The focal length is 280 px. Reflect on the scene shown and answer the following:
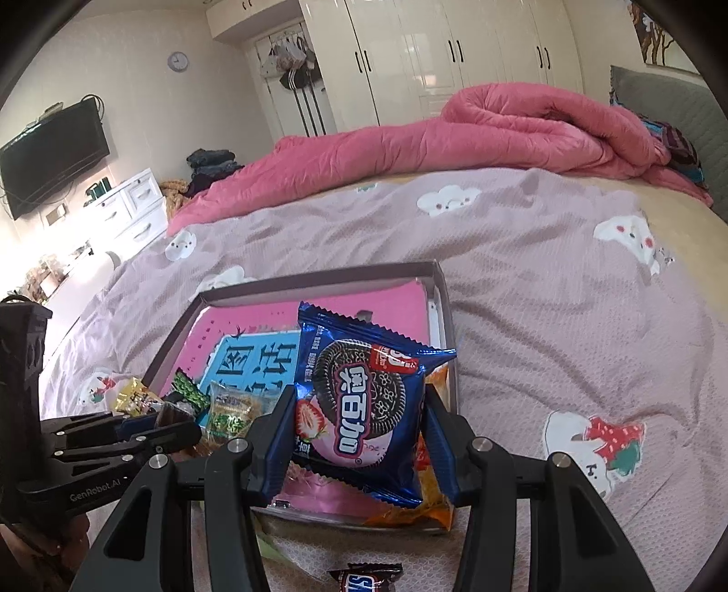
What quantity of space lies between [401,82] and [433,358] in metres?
2.591

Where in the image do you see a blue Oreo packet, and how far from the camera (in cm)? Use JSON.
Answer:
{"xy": [364, 400], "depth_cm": 9.9}

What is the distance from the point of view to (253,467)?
6.9 cm

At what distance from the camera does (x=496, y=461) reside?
65 millimetres

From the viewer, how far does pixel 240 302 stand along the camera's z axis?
1.059ft

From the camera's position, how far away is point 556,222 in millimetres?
277

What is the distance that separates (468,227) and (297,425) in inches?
11.69

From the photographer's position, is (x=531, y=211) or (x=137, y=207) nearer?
(x=531, y=211)

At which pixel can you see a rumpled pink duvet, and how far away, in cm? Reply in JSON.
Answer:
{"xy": [455, 135], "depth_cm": 52.8}

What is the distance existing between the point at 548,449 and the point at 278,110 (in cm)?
364.9

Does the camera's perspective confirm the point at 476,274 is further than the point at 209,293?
No

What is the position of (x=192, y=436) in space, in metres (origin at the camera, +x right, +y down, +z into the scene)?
(-0.116, 0.081, 0.154)

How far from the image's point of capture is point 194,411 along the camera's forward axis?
0.687 ft

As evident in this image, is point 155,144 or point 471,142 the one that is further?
point 155,144

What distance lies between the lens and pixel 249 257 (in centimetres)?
39.8

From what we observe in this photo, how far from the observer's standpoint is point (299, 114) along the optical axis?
254.3 cm

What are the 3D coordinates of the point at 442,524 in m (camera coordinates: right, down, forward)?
(0.038, 0.096, 0.100)

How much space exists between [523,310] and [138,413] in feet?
1.090

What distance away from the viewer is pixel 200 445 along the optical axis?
0.531ft
